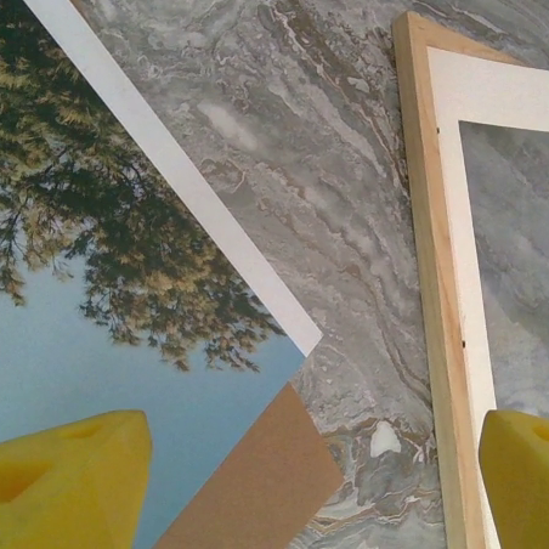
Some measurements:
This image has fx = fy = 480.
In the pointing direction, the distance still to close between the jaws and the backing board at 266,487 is 0.076 m.
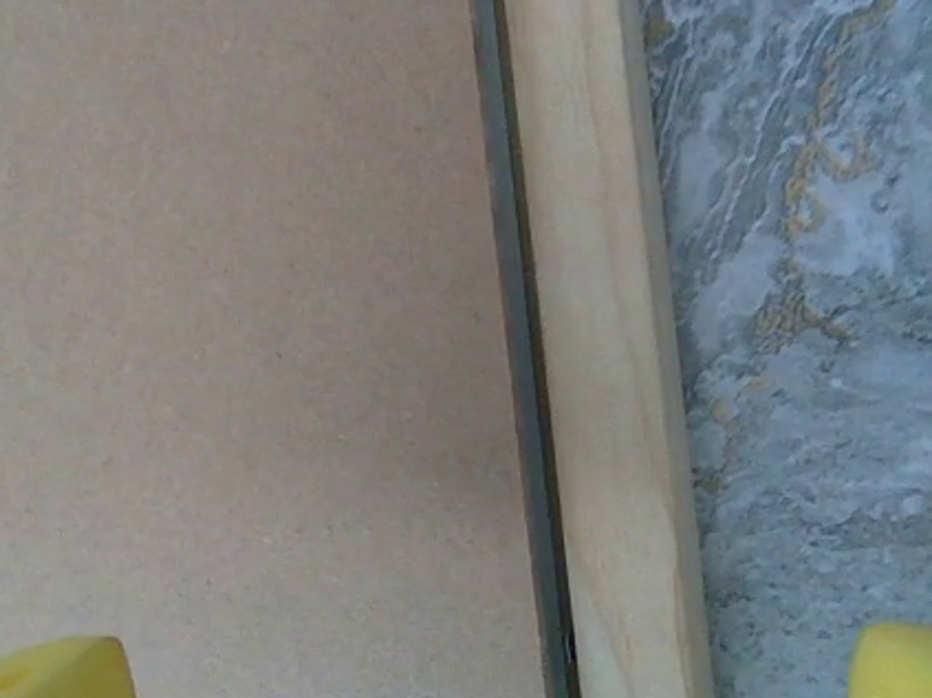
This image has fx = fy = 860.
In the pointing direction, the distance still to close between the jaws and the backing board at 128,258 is 0.074 m.
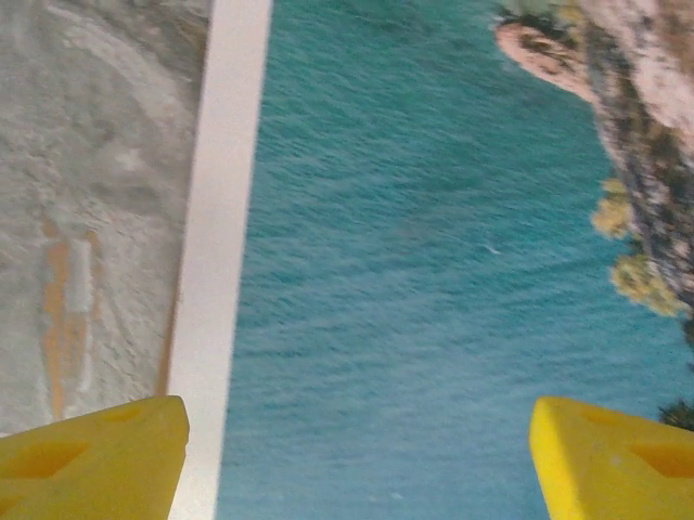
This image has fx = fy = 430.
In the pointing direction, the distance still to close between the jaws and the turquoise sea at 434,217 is 0.067 m.
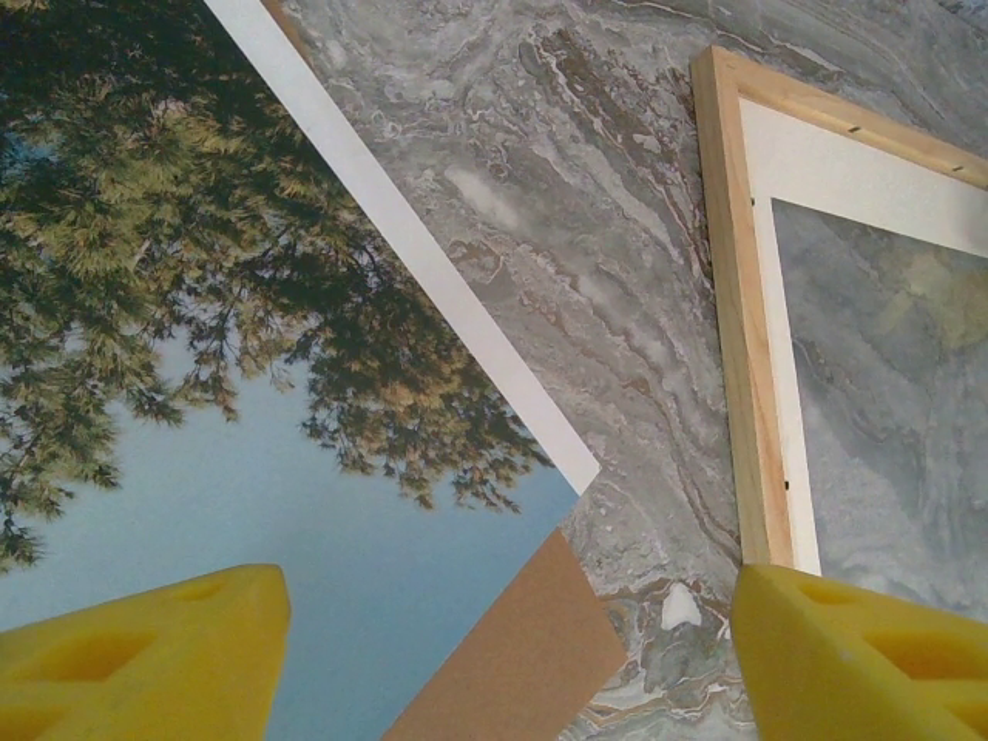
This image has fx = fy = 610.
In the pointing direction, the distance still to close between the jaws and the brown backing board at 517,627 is 0.079 m.
